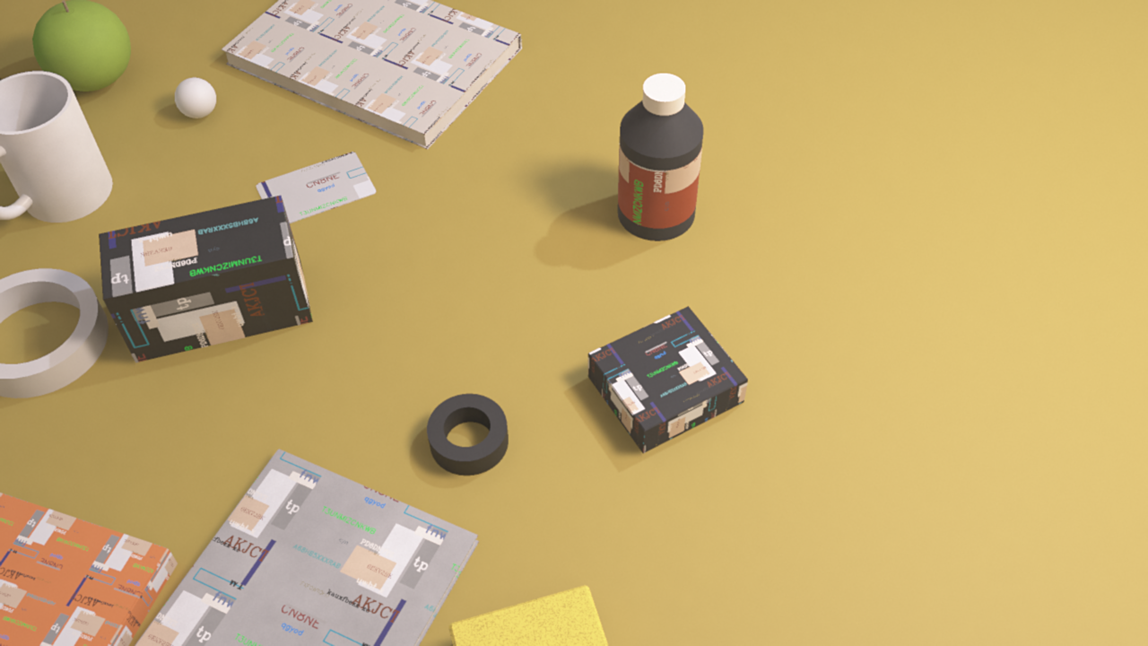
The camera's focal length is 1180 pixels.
Q1. Would you say the ball at [195, 98] sits under 2 meters away from the camera?
A. No
B. Yes
A1. B.

Q2. distance from pixel [315, 251] to the ball at [195, 98]?
A. 0.190 meters
B. 0.052 meters
C. 0.362 meters
D. 0.100 meters
A2. A.

Q3. Pixel [814, 101] and the bottle at [659, 161]: which is further from the camera?
A. pixel [814, 101]
B. the bottle at [659, 161]
A3. A.

Q4. Based on this photo, what's the distance between the bottle at [659, 161] and the card at [319, 187]?
A. 0.619 meters
B. 0.903 meters
C. 0.291 meters
D. 0.424 meters
A4. C.

Q5. is pixel [209, 593] further away than 0.6 meters from cam
A. Yes
B. No
A5. A.

Q6. How far does the camera sit from the book at [378, 59]?
A. 0.481 meters
B. 1.038 meters
A6. B.

Q7. Measure pixel [297, 303] to the book at [378, 59], straight line.
A. 0.398 meters
B. 0.282 meters
A7. B.

Q8. Under 2.3 meters from the camera, pixel [1067, 238]?
A. No
B. Yes
A8. B.

